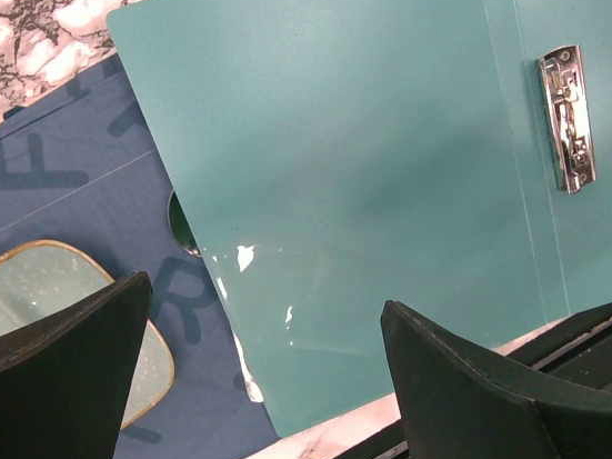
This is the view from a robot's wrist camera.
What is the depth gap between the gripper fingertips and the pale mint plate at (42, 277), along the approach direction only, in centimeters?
8.7
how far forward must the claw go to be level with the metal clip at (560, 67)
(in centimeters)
20.8
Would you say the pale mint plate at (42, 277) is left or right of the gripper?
left
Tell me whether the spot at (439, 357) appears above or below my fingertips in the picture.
Below
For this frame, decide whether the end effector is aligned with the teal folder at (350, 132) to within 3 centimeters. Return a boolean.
False
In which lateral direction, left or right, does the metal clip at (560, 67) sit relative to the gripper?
right
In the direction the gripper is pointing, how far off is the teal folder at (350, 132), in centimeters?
17.2
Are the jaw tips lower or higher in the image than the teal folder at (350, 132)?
Lower
